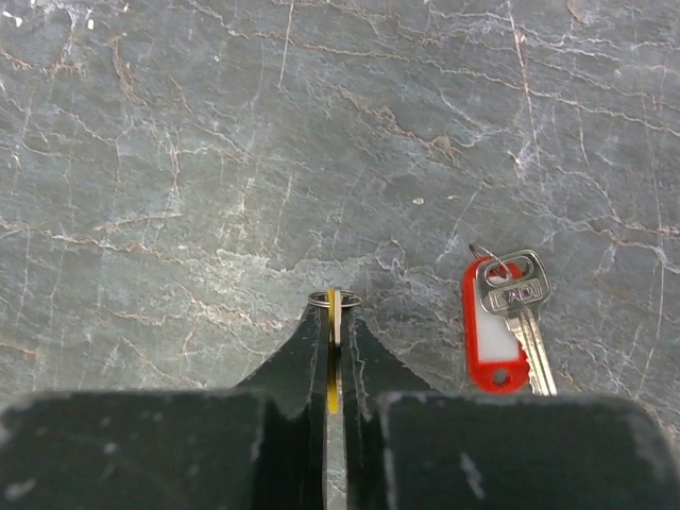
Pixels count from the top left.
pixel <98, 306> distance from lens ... 0.180m
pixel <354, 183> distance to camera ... 0.170m
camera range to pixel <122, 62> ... 0.180m
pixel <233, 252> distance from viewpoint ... 0.174m
